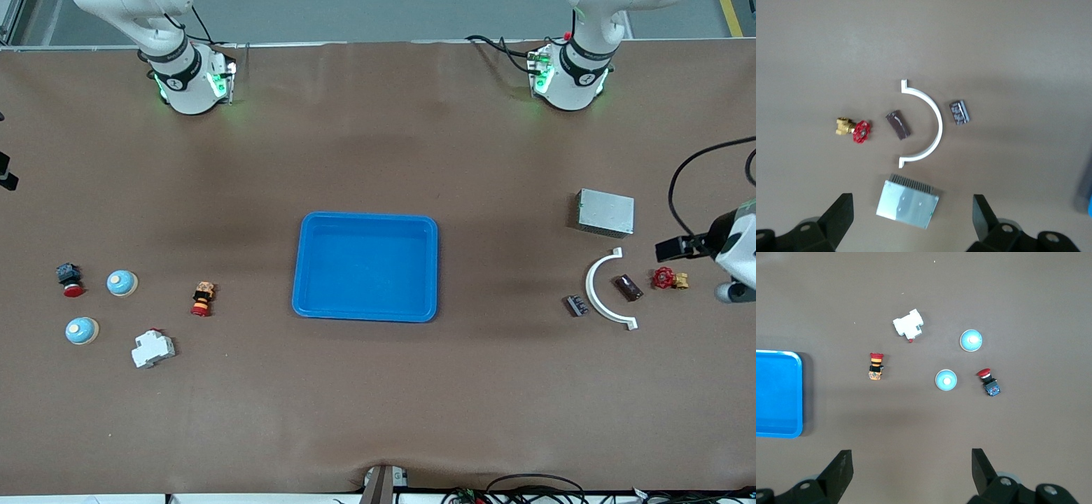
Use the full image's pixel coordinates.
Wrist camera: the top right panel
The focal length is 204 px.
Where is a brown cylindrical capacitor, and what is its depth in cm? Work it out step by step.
Location: (898, 125)
Opposite edges: (891, 111), (906, 137)
Span in the image = sqrt((906 - 891)^2 + (137 - 111)^2) = 30 px
Physical span ≈ 6.4 cm
Depth = focal length * physical span / span in the image = 204 * 6.4 / 30 = 43.5 cm
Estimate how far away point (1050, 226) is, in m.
0.516
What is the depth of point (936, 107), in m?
0.435
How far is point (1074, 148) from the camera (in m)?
0.455
